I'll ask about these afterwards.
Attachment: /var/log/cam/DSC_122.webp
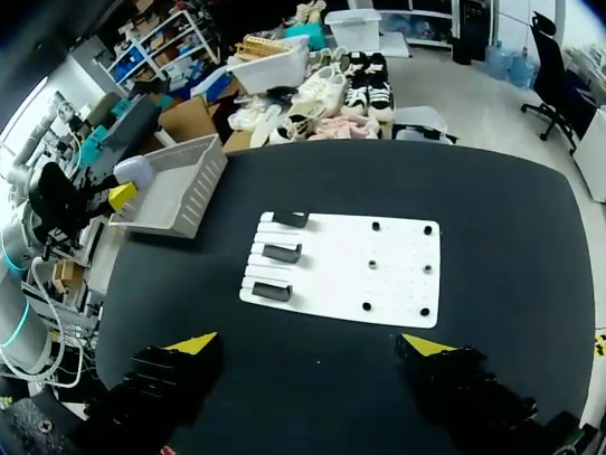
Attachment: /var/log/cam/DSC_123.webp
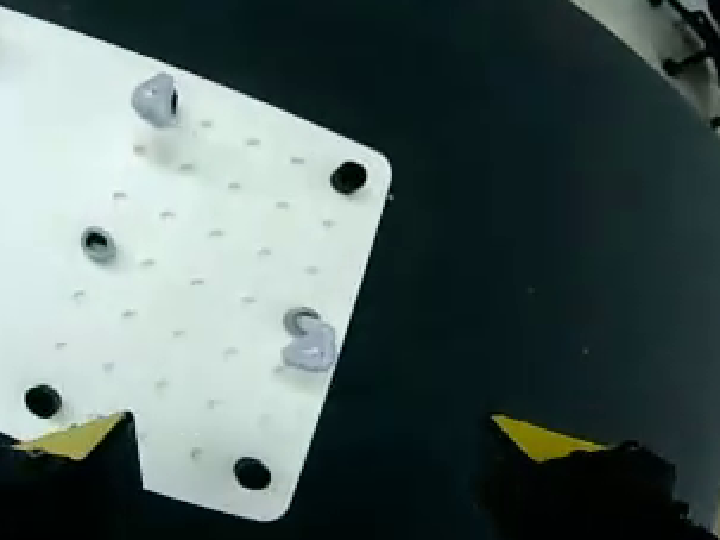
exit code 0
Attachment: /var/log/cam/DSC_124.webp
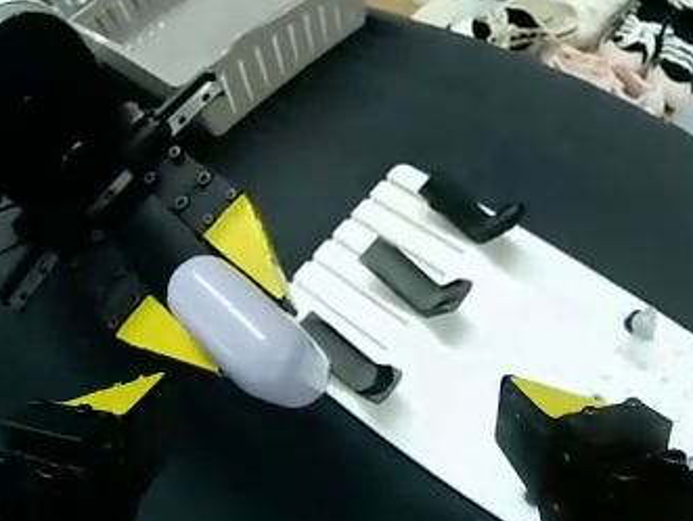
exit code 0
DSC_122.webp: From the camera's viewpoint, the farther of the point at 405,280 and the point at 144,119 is the point at 144,119.
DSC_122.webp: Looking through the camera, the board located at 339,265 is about 34 centimeters away.
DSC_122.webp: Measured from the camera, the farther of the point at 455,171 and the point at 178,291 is the point at 178,291.
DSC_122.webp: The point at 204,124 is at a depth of 139 centimeters.
